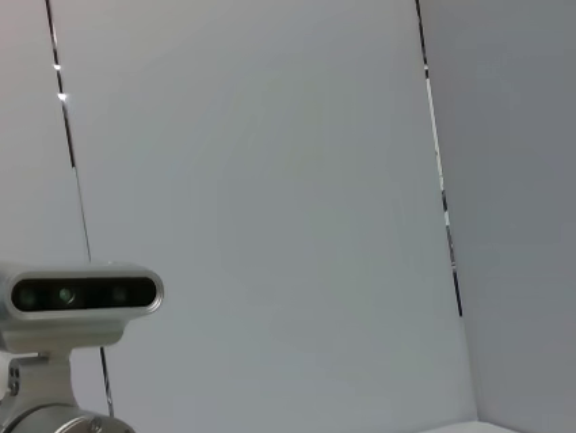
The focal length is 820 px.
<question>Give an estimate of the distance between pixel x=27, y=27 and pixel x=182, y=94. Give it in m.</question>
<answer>0.157 metres</answer>
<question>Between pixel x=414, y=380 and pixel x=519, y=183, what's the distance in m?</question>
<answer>0.258 metres</answer>
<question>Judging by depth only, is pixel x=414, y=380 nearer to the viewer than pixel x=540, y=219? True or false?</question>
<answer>False</answer>
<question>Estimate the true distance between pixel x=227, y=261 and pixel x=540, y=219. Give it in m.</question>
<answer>0.316 metres</answer>
